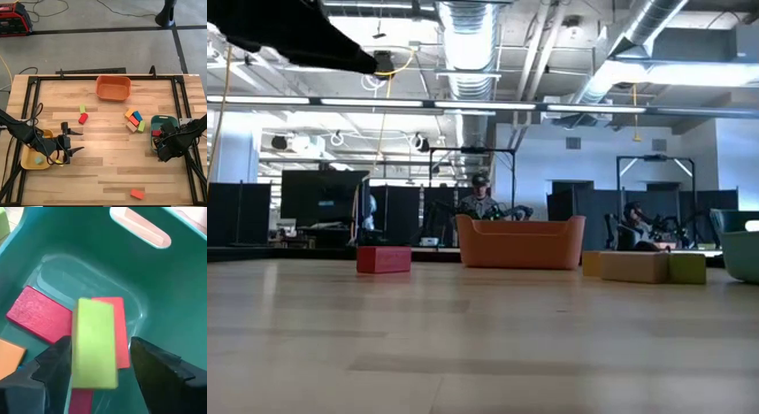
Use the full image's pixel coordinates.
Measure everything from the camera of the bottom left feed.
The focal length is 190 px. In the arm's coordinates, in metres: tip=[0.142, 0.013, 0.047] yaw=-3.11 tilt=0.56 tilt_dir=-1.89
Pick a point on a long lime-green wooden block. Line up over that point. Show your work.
Long lime-green wooden block: pixel (94, 342)
Where the gripper would land: (97, 342)
Error right in the image: about -0.003 m
Error up in the image: about 0.000 m
Image right, in the arm's axes = (cos(yaw), sin(yaw)) = (cos(-3.11), sin(-3.11)) = (-1.000, -0.032)
Image up, in the arm's axes = (-sin(yaw), cos(yaw)) = (0.032, -1.000)
Move = error right * image right + error up * image up = -0.003 * (-1.000, -0.032) + 0.000 * (0.032, -1.000) = (0.003, 0.000) m
Target = tip + move = (0.142, 0.013) + (0.003, 0.000) = (0.145, 0.013) m
Length of the move = sqrt(0.003^2 + 0.000^2) = 0.003 m
Lined up before the move (within 0.02 m)? 0.003 < 0.02, so yes
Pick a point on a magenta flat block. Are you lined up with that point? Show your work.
Magenta flat block: pixel (38, 314)
Where the gripper would land: (97, 342)
Error right in the image: about -0.038 m
Error up in the image: about 0.021 m
Image right, in the arm's axes = (cos(yaw), sin(yaw)) = (cos(-3.11), sin(-3.11)) = (-1.000, -0.032)
Image up, in the arm's axes = (-sin(yaw), cos(yaw)) = (0.032, -1.000)
Move = error right * image right + error up * image up = -0.038 * (-1.000, -0.032) + 0.021 * (0.032, -1.000) = (0.039, -0.020) m
Target = tip + move = (0.142, 0.013) + (0.039, -0.020) = (0.181, -0.007) m
Length of the move = sqrt(0.039^2 + (-0.020)^2) = 0.044 m
Lined up (within 0.02 m)? 0.044 >= 0.02, so no
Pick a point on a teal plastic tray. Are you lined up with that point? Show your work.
Teal plastic tray: pixel (197, 282)
Where the gripper would land: (97, 342)
Error right in the image: about 0.069 m
Error up in the image: about 0.043 m
Image right, in the arm's axes = (cos(yaw), sin(yaw)) = (cos(-3.11), sin(-3.11)) = (-1.000, -0.032)
Image up, in the arm's axes = (-sin(yaw), cos(yaw)) = (0.032, -1.000)
Move = error right * image right + error up * image up = 0.069 * (-1.000, -0.032) + 0.043 * (0.032, -1.000) = (-0.068, -0.045) m
Target = tip + move = (0.142, 0.013) + (-0.068, -0.045) = (0.074, -0.032) m
Length of the move = sqrt((-0.068)^2 + (-0.045)^2) = 0.082 m
Lined up (within 0.02 m)? 0.082 >= 0.02, so no
